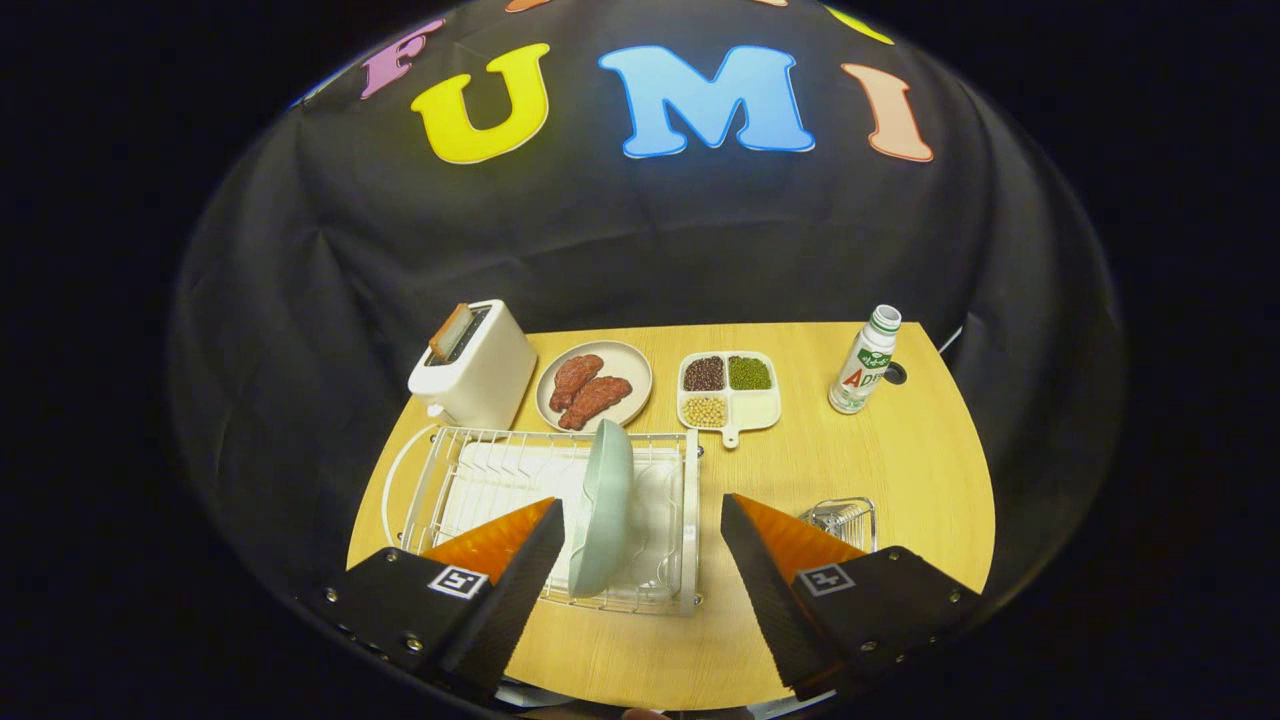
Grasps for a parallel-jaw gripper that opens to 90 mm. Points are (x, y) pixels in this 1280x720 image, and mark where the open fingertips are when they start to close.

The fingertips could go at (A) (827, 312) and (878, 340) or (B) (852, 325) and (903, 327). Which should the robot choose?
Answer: B

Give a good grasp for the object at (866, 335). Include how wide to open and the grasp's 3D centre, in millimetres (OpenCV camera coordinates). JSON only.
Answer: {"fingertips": [[854, 317], [905, 347]], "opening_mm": 81, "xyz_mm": [281, -58, 325]}

